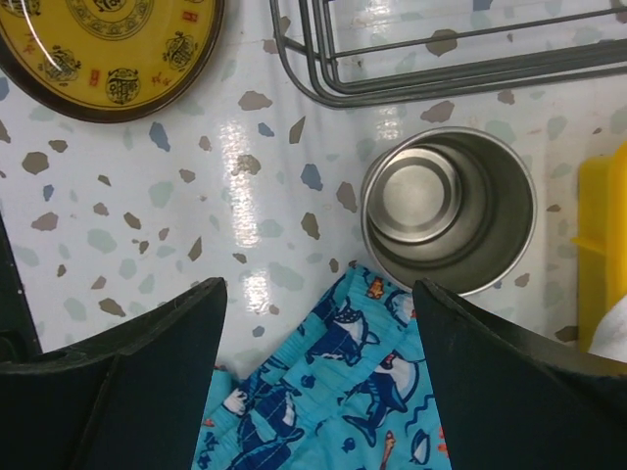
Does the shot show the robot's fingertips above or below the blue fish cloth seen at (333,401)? In the shot, the robot's fingertips are above the blue fish cloth seen at (333,401).
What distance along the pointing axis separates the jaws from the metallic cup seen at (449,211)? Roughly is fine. Something like 9 cm.
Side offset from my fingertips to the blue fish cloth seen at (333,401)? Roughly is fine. 1 cm to the right.
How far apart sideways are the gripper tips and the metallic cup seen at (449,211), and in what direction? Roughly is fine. Best guess: 8 cm to the right.
